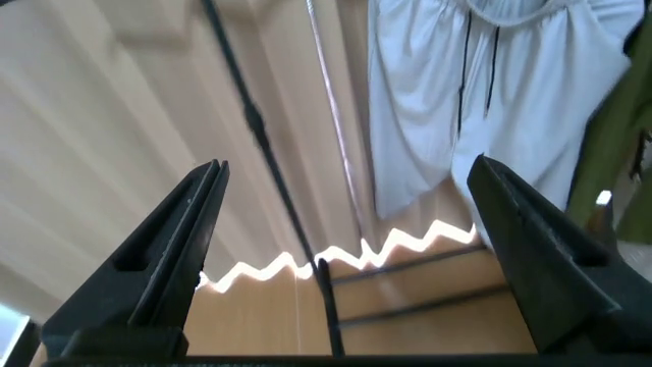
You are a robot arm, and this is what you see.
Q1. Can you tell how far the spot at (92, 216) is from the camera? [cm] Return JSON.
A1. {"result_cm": 107.2}

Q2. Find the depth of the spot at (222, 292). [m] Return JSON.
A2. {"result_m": 1.380}

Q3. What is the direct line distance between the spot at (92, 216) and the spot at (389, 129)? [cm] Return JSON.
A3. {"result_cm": 96.4}

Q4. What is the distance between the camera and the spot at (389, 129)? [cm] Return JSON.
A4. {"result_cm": 89.5}

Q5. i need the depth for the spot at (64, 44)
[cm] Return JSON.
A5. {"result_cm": 72.3}

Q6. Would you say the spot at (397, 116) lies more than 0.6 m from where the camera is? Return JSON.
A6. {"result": true}

